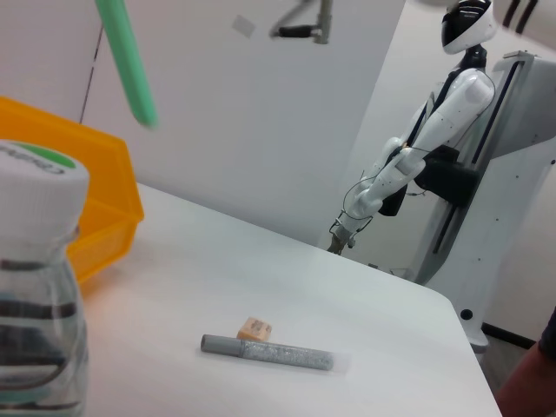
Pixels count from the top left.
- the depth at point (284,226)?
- roughly 0.81m
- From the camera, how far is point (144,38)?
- roughly 0.77m
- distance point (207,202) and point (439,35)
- roughly 2.14m
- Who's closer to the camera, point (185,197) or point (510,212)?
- point (185,197)
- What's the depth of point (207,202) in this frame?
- roughly 0.82m
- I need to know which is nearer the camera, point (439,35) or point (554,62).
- point (554,62)
